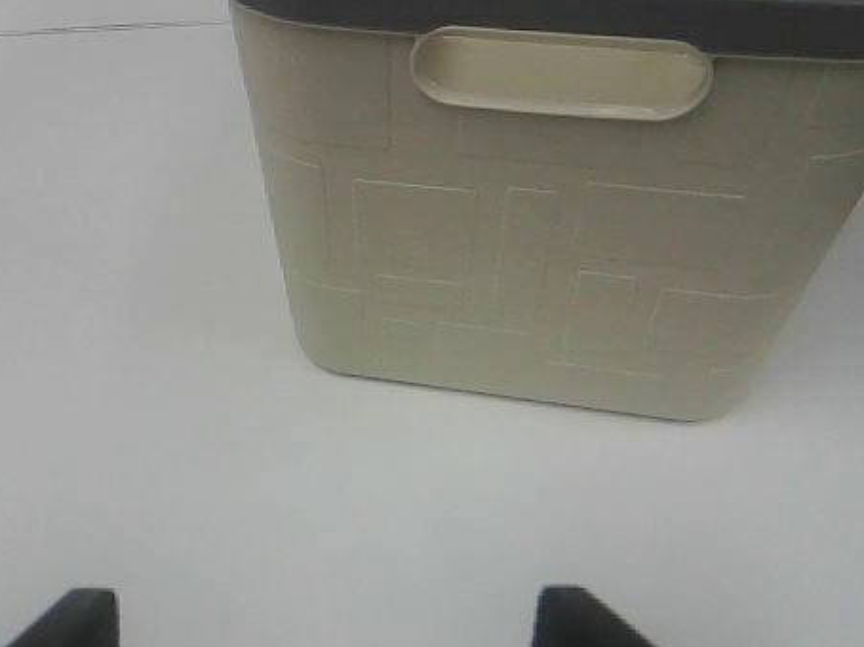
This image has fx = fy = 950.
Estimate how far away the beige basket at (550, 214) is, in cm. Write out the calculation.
Physical span ≈ 21.3 cm
Edges: (269, 202), (857, 202)
Span in pixels = 857 − 269 = 588 px
Depth = focal length × physical span ÷ span in pixels = 950 × 21.3 ÷ 588 = 34.4 cm
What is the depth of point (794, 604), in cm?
38.6
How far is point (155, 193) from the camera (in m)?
0.572
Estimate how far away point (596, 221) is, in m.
0.350
